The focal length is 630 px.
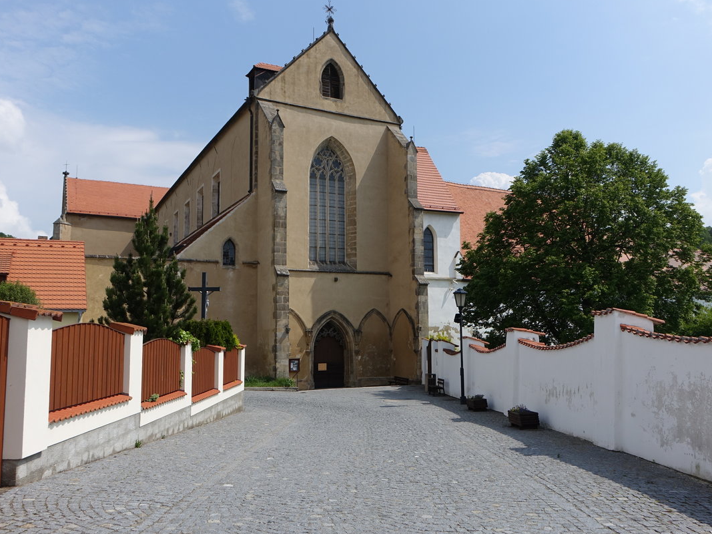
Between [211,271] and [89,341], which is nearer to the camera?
[89,341]

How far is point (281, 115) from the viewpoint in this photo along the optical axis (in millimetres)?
28244

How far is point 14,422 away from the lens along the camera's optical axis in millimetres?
6401

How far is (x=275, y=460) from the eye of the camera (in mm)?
9165

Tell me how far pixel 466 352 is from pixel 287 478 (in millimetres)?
12516

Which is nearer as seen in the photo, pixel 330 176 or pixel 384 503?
pixel 384 503

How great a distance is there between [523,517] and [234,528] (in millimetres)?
2742

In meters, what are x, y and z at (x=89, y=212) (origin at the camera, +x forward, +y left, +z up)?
(50.35, 21.35, 4.36)

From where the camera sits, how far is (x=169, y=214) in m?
47.4

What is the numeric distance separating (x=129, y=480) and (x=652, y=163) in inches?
862

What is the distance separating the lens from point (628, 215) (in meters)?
21.5

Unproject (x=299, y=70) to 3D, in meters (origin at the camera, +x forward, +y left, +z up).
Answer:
(29.02, 2.62, 9.06)

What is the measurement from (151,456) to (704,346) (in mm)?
7667

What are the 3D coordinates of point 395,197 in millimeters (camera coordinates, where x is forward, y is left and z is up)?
(29773, -1865, 3307)

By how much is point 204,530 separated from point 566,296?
17.2 metres

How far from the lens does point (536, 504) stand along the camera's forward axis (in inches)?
258

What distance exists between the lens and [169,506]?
20.2ft

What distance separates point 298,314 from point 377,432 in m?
15.0

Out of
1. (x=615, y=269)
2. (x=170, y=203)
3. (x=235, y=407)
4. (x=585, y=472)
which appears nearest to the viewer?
(x=585, y=472)

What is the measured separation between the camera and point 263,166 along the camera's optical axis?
27.8 metres

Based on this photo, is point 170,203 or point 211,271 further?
point 170,203

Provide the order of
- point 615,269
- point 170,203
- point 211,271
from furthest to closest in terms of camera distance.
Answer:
point 170,203, point 211,271, point 615,269

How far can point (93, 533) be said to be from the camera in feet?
17.0
